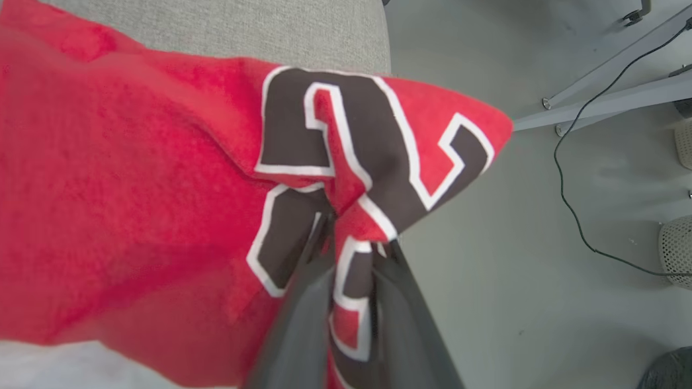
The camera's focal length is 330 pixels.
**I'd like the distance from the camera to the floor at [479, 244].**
82.1 centimeters.

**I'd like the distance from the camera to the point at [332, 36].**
24.5 centimeters.

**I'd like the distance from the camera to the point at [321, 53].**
23.5 centimeters.

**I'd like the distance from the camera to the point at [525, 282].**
89.5 centimeters.

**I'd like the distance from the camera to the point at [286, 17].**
22.5 centimeters.

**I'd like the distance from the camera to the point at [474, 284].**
79.4 centimeters.

